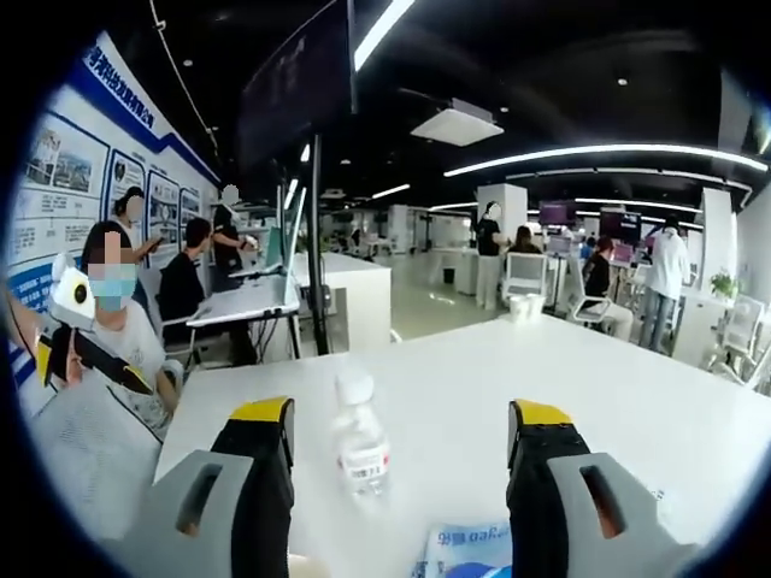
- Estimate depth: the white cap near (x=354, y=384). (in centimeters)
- It's about 19.8 cm away.
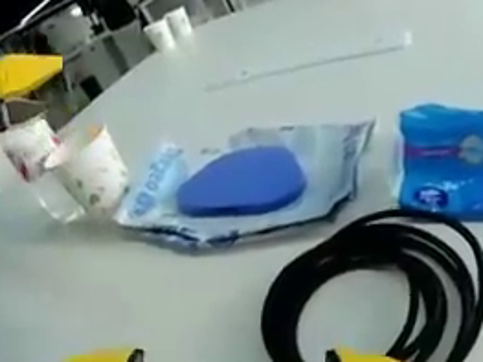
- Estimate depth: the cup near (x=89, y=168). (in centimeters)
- It's about 32.7 cm away.
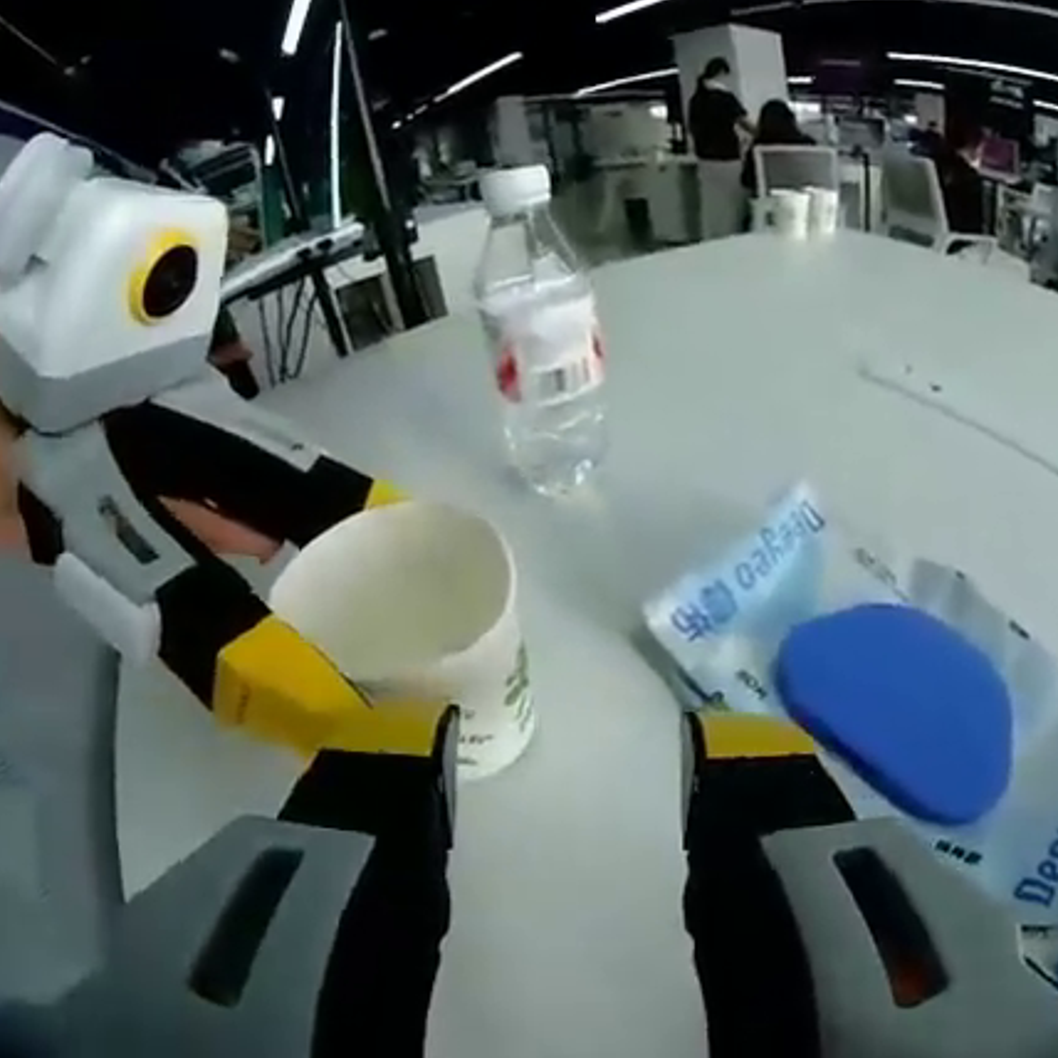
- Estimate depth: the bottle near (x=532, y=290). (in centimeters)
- It's about 23.0 cm away.
